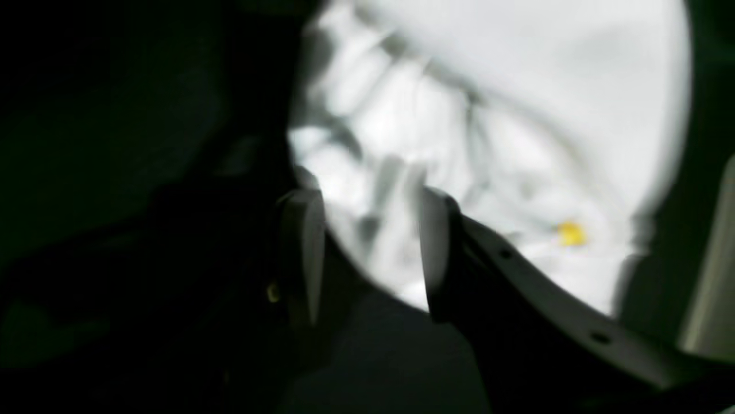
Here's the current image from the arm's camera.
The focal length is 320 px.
Pixel (x=412, y=372) is at a depth of 17.9 cm.
Checking pixel (x=517, y=261) against pixel (x=323, y=346), the one with less depth is pixel (x=517, y=261).
The z-distance from the camera to pixel (x=380, y=370) is 16.7 cm.
Pixel (x=697, y=221) appears at a camera distance of 29.9 cm.
Going straight from pixel (x=412, y=372) to pixel (x=517, y=261) covers 13.7 cm.
Judging by eye, pixel (x=452, y=373) is 19.6 cm from the camera.
The distance of pixel (x=697, y=221) from pixel (x=323, y=346) is about 37.4 cm.
